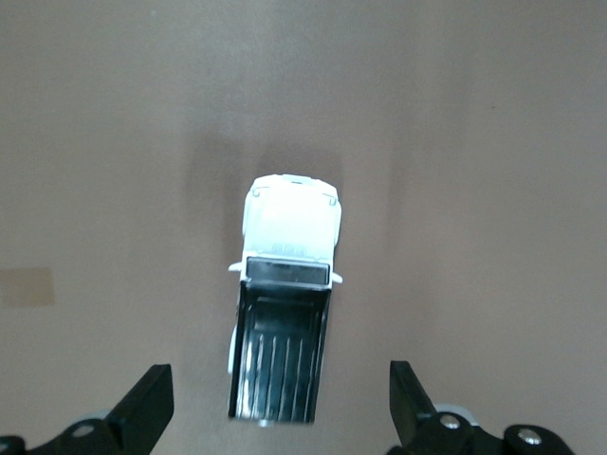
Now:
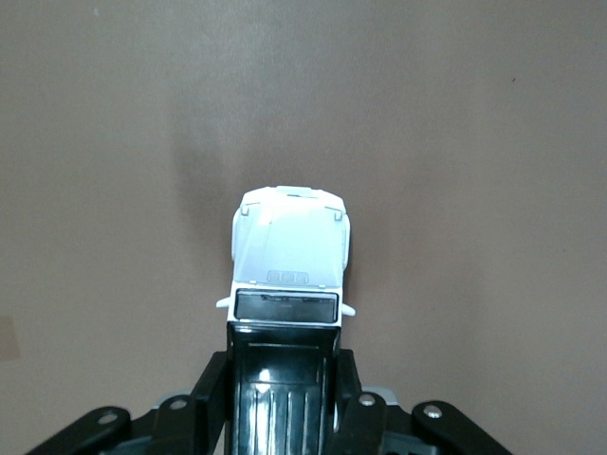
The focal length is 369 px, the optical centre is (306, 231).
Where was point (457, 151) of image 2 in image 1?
[443, 161]
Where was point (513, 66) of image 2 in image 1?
[493, 97]
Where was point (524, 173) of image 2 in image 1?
[494, 184]
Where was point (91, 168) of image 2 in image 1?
[135, 145]
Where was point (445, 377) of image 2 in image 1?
[417, 348]
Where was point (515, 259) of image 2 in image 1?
[481, 254]
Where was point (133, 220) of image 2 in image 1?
[166, 193]
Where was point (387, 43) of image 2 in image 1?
[394, 66]
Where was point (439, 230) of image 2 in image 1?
[423, 225]
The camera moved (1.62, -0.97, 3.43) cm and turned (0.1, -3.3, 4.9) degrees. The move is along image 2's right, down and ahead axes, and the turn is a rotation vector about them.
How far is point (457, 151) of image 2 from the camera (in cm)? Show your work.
In image 1: (443, 161)
Lens distortion: small
Corrected for the turn = (443, 161) rotated by (-0.1, 3.3, -4.9) degrees = (461, 147)
Shift in x = 461 - 457 = 4 px, too small to triangulate
Depth by eye ~ 18.0 cm
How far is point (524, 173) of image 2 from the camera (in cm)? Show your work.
In image 1: (494, 184)
Lens distortion: small
Corrected for the turn = (494, 184) rotated by (-0.1, 3.3, -4.9) degrees = (517, 166)
Shift in x = 517 - 524 = -7 px, too small to triangulate
Depth by eye ~ 18.2 cm
